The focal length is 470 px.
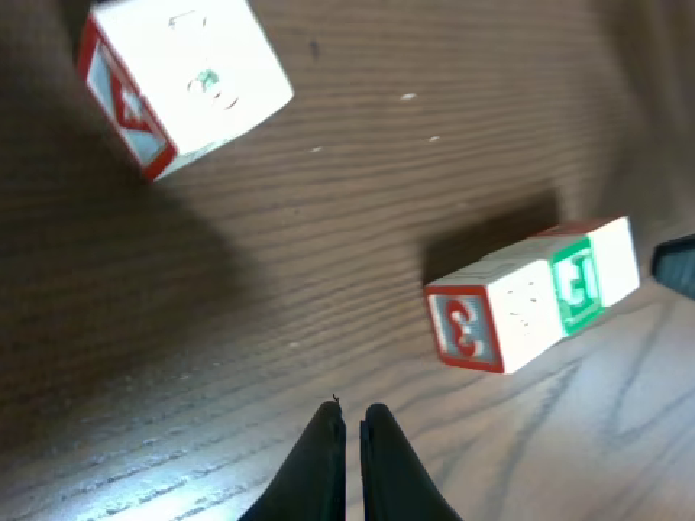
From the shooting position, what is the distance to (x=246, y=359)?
0.131m

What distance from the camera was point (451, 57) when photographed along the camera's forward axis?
0.182m

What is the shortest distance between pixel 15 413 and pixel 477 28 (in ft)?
0.657

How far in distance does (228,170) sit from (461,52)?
0.112 m

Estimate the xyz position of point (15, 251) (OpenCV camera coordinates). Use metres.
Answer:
(-0.072, -0.002, 0.102)

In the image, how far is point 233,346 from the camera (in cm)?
12.9

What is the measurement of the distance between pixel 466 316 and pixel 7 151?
13.1 cm

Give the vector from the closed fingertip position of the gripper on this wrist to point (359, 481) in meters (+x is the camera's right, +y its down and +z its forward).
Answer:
(0.004, 0.037, 0.055)

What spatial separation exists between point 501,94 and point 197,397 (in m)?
0.168

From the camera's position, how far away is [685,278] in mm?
198

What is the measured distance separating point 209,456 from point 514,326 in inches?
3.86

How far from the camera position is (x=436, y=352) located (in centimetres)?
17.0

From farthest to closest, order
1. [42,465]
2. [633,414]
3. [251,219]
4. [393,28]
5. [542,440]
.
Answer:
1. [633,414]
2. [542,440]
3. [393,28]
4. [251,219]
5. [42,465]

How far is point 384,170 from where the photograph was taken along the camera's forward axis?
0.528ft

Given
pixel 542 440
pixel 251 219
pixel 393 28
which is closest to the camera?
pixel 251 219

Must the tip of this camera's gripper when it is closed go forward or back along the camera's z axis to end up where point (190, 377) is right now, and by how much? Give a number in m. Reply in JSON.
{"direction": "forward", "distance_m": 0.026}

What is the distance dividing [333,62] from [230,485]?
0.424 ft

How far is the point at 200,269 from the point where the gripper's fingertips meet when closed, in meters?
0.058

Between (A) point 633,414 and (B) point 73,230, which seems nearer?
(B) point 73,230

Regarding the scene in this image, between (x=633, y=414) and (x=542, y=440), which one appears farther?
(x=633, y=414)

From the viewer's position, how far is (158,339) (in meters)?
0.118

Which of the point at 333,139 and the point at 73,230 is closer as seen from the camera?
the point at 73,230

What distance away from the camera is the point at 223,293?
12.8 cm

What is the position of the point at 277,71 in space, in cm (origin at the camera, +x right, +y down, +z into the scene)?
(-1.5, -4.2, 10.4)

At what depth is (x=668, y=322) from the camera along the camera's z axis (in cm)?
28.2

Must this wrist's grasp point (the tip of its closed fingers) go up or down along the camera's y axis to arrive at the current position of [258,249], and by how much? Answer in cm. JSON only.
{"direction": "up", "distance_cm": 3.7}

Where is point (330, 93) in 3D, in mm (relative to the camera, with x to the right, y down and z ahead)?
(-5, -53, 150)
